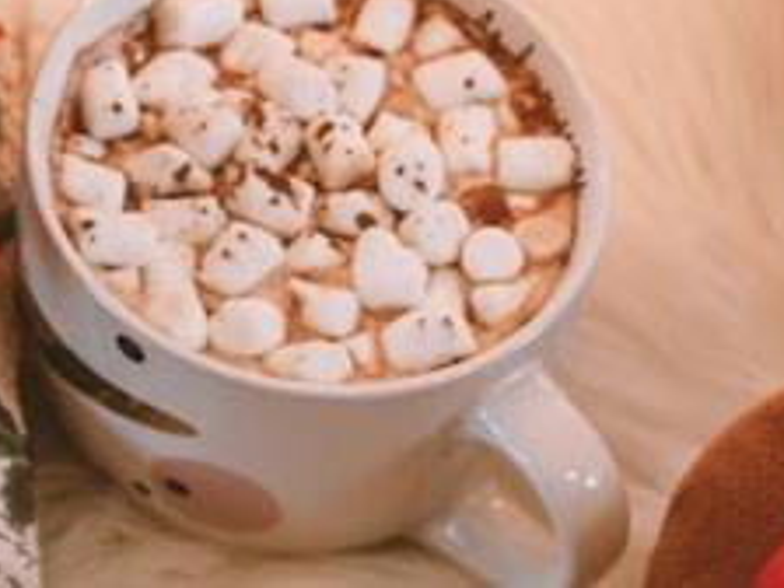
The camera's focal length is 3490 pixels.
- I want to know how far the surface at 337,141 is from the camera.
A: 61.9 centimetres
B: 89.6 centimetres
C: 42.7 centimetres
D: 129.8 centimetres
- A: 61.9 centimetres
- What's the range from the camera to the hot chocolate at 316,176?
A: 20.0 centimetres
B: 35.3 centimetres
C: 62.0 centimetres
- C: 62.0 centimetres
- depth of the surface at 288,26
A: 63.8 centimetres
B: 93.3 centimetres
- A: 63.8 centimetres
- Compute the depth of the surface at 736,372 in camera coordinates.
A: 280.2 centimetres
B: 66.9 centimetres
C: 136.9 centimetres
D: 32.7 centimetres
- B: 66.9 centimetres
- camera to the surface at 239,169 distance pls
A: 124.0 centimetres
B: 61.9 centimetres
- B: 61.9 centimetres
